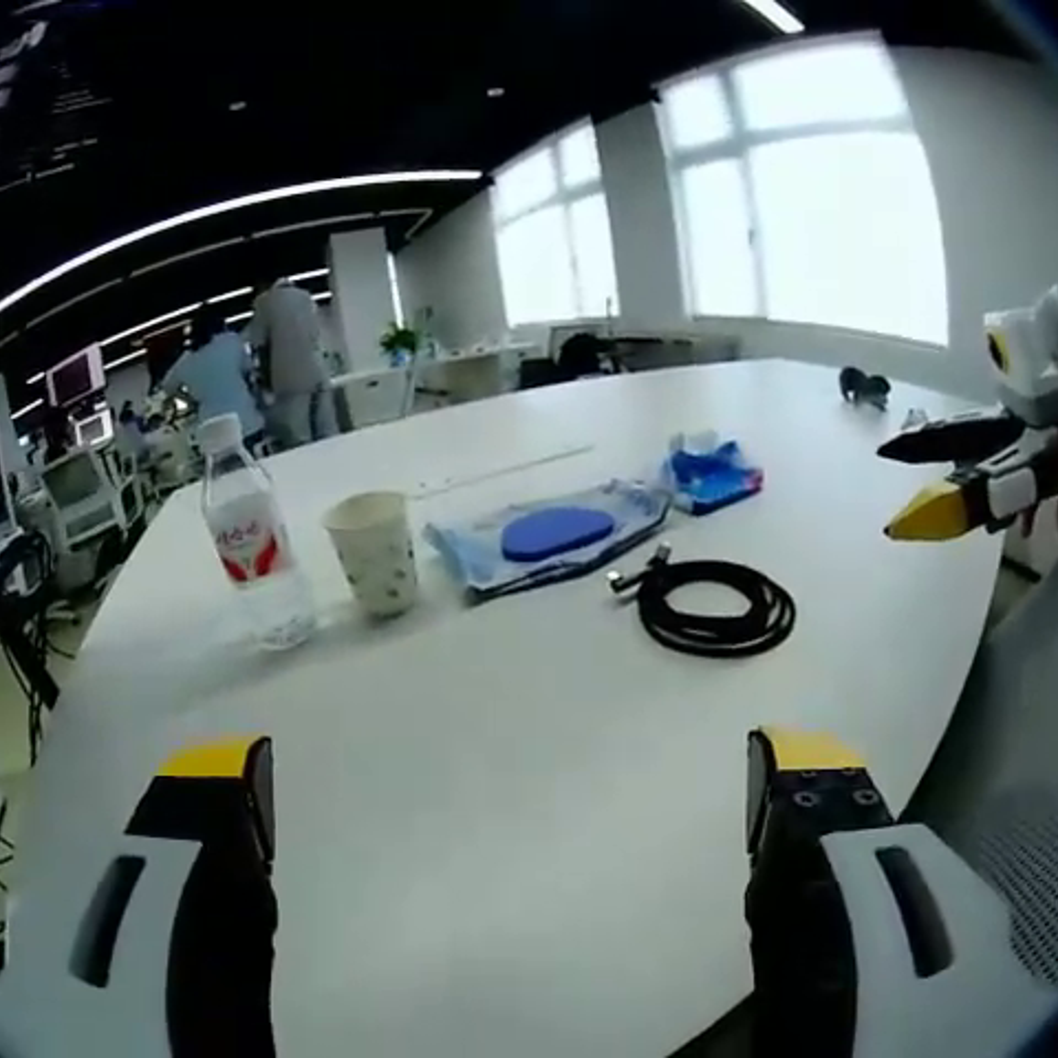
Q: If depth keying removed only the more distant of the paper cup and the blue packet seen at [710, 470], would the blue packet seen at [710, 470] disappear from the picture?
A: yes
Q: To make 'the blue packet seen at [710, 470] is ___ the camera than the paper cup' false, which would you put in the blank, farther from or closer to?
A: closer to
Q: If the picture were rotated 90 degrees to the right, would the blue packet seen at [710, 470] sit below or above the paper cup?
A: below
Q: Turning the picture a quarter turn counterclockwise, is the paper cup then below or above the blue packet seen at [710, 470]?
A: below
